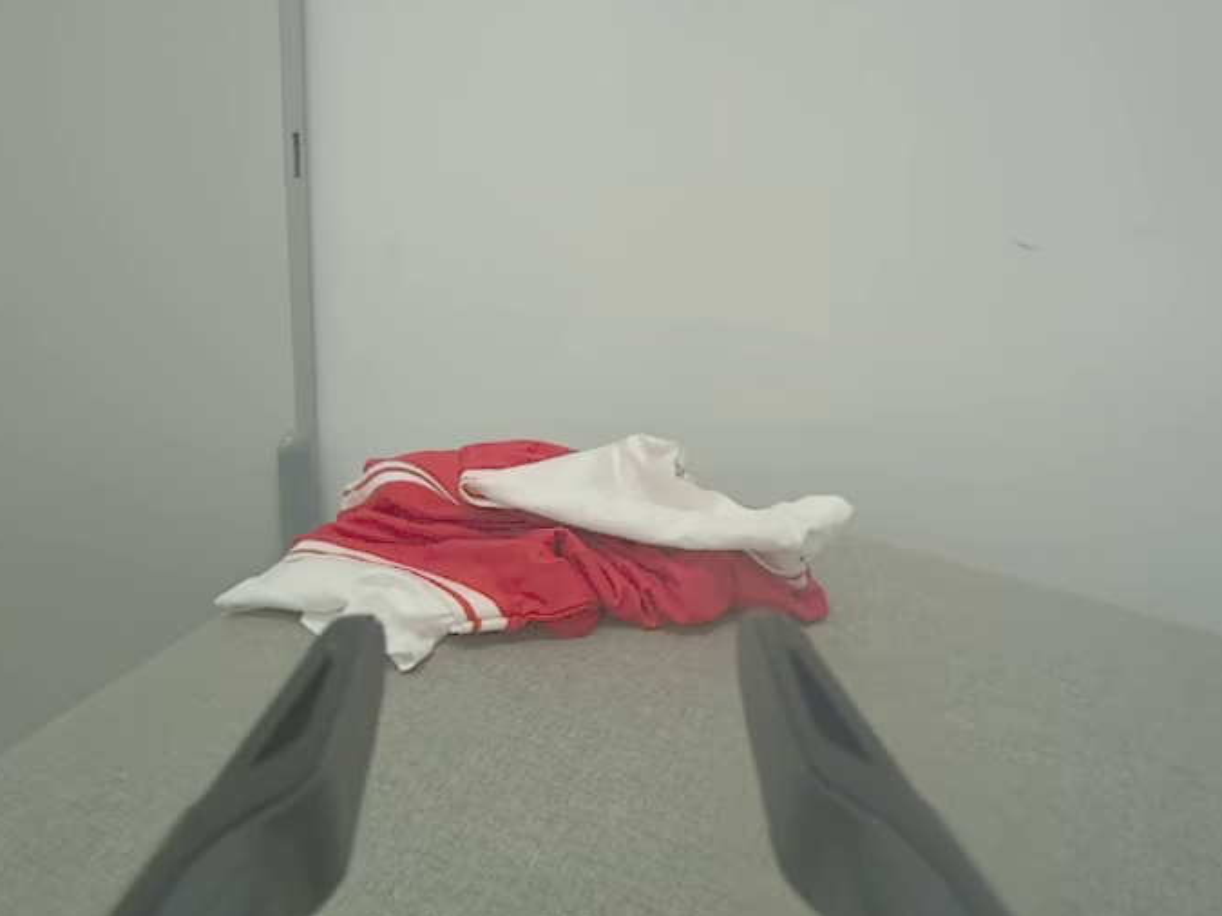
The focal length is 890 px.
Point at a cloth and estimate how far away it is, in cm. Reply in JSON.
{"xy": [496, 536], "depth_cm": 41.4}
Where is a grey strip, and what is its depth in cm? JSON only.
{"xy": [295, 455], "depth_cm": 90.3}
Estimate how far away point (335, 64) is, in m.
0.752
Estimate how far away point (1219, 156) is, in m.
0.511
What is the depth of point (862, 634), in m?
0.409
